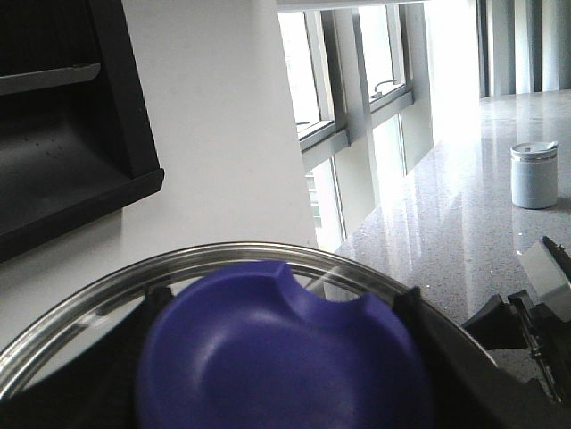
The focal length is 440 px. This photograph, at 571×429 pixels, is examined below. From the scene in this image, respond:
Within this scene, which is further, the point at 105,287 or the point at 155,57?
the point at 155,57

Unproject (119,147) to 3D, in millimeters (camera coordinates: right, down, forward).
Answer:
(-150, -45, 398)

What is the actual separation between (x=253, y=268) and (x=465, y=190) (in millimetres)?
1104

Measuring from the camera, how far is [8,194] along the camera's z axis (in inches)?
13.29

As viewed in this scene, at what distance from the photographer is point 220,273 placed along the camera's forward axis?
3.71 inches

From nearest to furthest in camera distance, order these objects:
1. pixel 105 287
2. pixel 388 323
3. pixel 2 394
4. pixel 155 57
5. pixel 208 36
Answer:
pixel 388 323, pixel 2 394, pixel 105 287, pixel 155 57, pixel 208 36

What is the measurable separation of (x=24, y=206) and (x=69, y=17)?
0.155m

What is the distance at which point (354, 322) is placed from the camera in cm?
9.0

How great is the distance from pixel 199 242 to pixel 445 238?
0.534 meters

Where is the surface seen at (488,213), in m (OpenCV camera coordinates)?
(0.438, 0.036, 0.958)

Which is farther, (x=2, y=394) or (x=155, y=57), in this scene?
(x=155, y=57)

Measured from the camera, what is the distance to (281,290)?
0.094 meters

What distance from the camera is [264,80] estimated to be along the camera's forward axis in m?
0.685

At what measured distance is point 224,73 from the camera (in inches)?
23.93

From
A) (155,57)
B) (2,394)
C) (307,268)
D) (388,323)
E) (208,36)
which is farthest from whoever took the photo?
(208,36)

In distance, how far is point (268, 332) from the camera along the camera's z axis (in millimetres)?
91

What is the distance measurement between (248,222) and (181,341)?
1.921ft

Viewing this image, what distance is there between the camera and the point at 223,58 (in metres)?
0.604

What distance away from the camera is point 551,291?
12.01 inches

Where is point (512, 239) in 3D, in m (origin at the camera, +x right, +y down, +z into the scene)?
(0.427, 0.082, 0.836)

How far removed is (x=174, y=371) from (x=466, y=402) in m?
0.050

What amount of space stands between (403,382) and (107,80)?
1.197 feet

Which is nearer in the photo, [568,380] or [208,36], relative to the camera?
[568,380]
